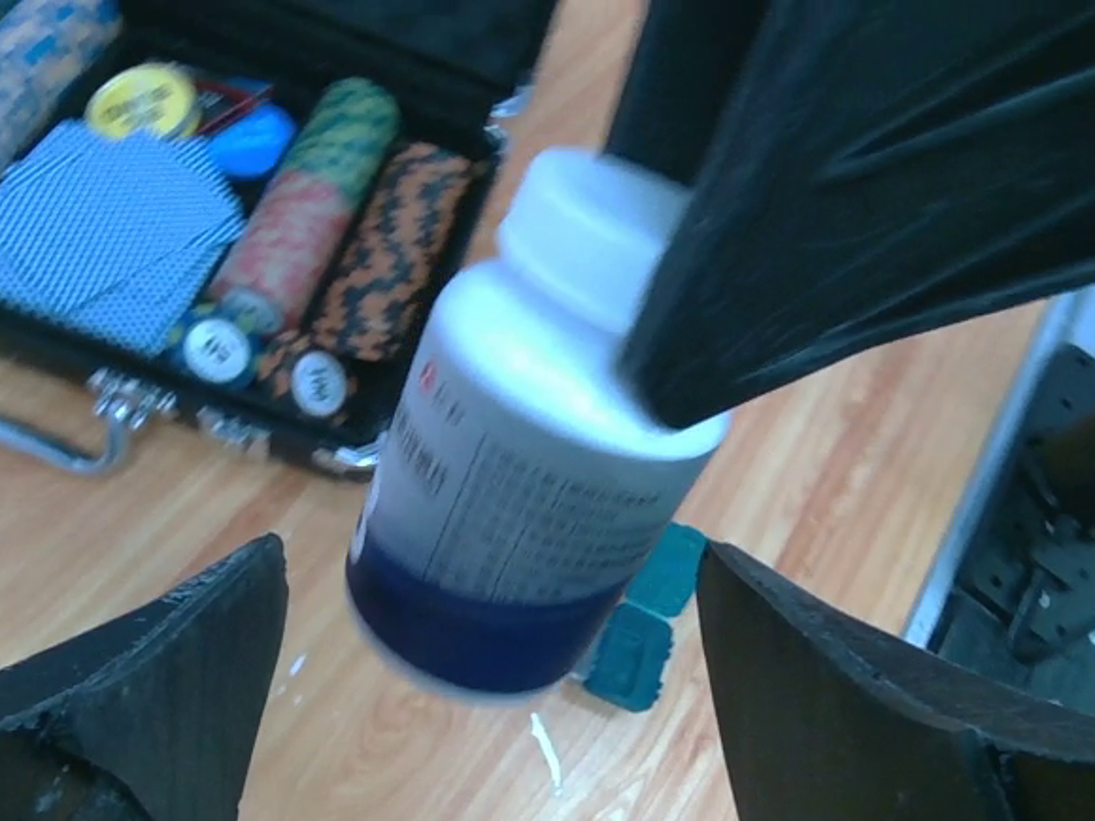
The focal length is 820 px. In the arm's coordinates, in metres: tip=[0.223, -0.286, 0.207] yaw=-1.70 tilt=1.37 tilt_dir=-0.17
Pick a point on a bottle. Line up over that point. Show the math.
Bottle: pixel (533, 482)
Going straight down, the gripper lands at: (492, 556)
Gap right in the image ≈ -0.002 m
Gap up in the image ≈ -0.002 m
Image right, in the arm's axes = (cos(yaw), sin(yaw)) = (cos(-1.70), sin(-1.70)) = (-0.129, -0.992)
Image up, in the arm's axes = (-sin(yaw), cos(yaw)) = (0.992, -0.129)
Move = gap right * image right + gap up * image up = -0.002 * (-0.129, -0.992) + (-0.002) * (0.992, -0.129) = (-0.002, 0.002) m
New position = tip + move = (0.223, -0.286) + (-0.002, 0.002) = (0.221, -0.284) m
Distance to move = sqrt((-0.002)^2 + 0.002^2) = 0.003 m
Already lined up (within 0.02 m)? 0.003 < 0.02, so yes
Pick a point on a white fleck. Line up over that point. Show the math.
White fleck: pixel (537, 727)
Going straight down, the gripper lands at: (492, 556)
Gap right in the image ≈ 0.057 m
Gap up in the image ≈ 0.003 m
Image right, in the arm's axes = (cos(yaw), sin(yaw)) = (cos(-1.70), sin(-1.70)) = (-0.129, -0.992)
Image up, in the arm's axes = (-sin(yaw), cos(yaw)) = (0.992, -0.129)
Move = gap right * image right + gap up * image up = 0.057 * (-0.129, -0.992) + 0.003 * (0.992, -0.129) = (-0.004, -0.057) m
New position = tip + move = (0.223, -0.286) + (-0.004, -0.057) = (0.219, -0.343) m
Distance to move = sqrt((-0.004)^2 + (-0.057)^2) = 0.057 m
Already lined up (within 0.02 m)? 0.057 >= 0.02, so no
